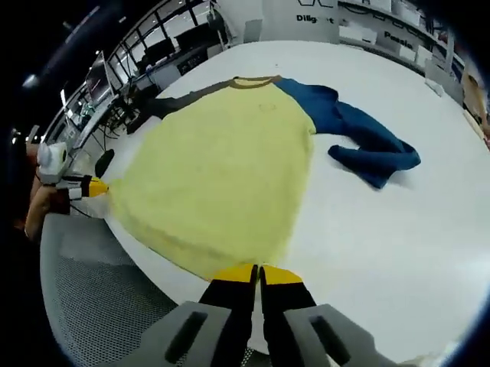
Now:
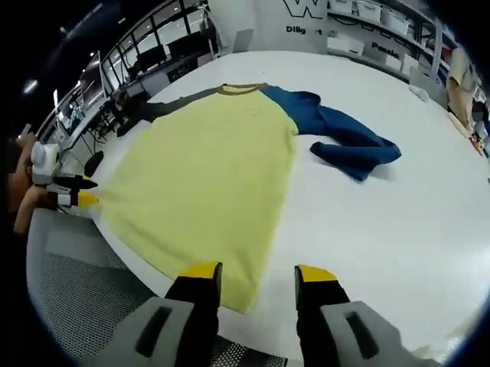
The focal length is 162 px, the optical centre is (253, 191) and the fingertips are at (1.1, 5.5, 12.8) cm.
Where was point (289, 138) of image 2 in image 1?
[306, 136]
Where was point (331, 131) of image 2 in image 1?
[349, 131]
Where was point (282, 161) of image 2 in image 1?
[299, 161]
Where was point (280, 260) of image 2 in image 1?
[296, 261]
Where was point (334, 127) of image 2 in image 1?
[353, 126]
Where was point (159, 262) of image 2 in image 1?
[177, 261]
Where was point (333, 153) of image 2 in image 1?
[351, 158]
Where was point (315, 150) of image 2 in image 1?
[333, 153]
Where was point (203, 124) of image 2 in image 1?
[215, 121]
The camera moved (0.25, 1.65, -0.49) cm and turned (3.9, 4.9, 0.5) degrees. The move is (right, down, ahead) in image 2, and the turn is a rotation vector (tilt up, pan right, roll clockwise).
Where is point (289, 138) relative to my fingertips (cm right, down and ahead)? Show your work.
In image 1: (306, 136)
Lens distortion: small
Corrected for the turn = (306, 136) rotated by (-3.9, -4.9, -0.5) degrees = (290, 149)
Shift in y = 149 − 138 = 11 px
Pixels from centre = 149 − 191 = -42 px
Depth = (focal length × move down − pixels from centre × move ahead) / shift = (162 × 1.65 − (-42) × (-0.49)) / 11 = (267.3 − 20.58) / 11 = 246.72 / 11 = 22.4 cm
Right of the camera ≈ 5.3 cm
Down from the camera ≈ -7.8 cm
From the fingertips = (right, down, depth) − fingertips = (5.3, -7.8, 22.4) − (1.1, 5.5, 12.8) = (4.2, -13.3, 9.6) cm
Between the fingers? no
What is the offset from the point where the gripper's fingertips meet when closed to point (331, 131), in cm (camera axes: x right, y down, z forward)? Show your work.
In image 1: (349, 131)
Lens distortion: too large to triangulate
Depth ≈ 21.8 cm
Right of the camera ≈ 12.0 cm
Down from the camera ≈ -9.2 cm
From the fingertips = (right, down, depth) − fingertips = (12.0, -9.2, 21.8) − (1.1, 5.5, 12.8) = (10.9, -14.7, 9.0) cm
Between the fingers? no
